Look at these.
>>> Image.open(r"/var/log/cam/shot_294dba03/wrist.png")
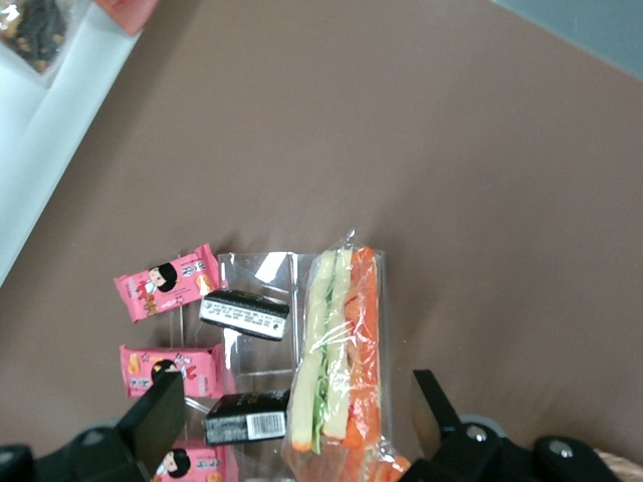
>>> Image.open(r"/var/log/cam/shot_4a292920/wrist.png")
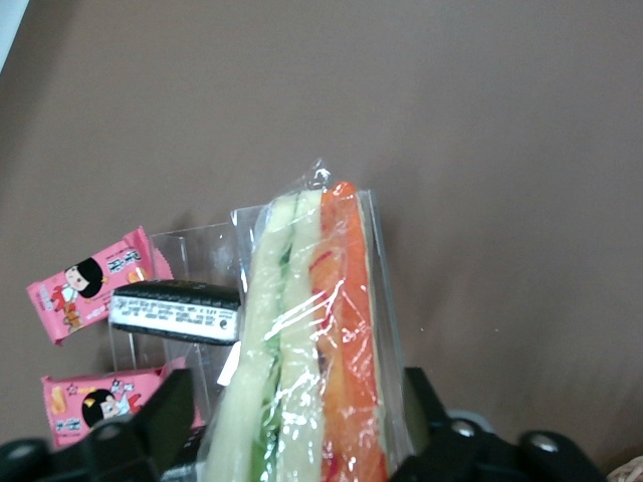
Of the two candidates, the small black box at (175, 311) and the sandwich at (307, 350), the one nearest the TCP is the sandwich.
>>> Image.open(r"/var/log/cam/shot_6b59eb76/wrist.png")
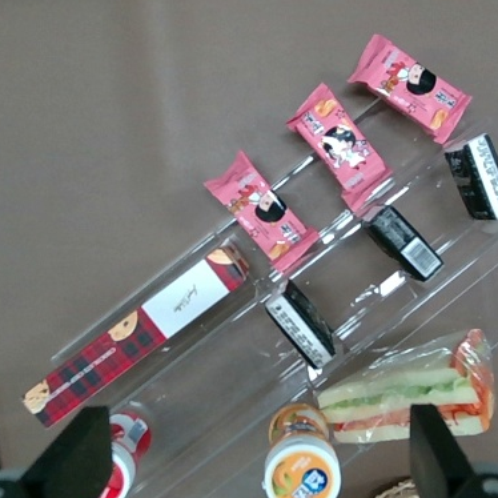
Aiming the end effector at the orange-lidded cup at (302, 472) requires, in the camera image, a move down.
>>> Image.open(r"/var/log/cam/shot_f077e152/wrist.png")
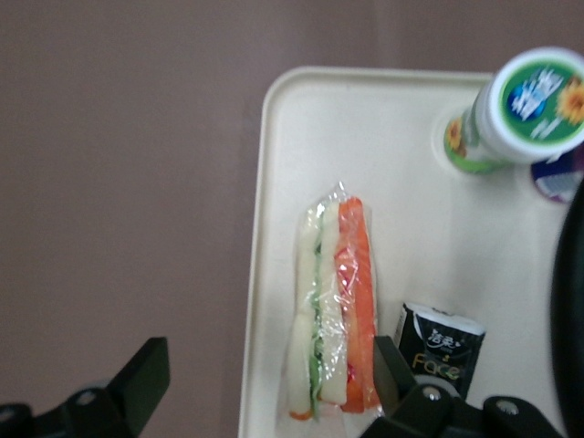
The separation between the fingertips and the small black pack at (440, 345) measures 13.3 cm.
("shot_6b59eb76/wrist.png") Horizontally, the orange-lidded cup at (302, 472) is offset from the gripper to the right.
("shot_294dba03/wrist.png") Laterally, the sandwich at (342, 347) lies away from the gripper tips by 2.0 cm to the right.
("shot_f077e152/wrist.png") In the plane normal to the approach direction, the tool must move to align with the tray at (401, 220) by 8.8 cm to the right and 3.8 cm up.
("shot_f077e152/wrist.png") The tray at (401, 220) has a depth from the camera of 26.3 cm.
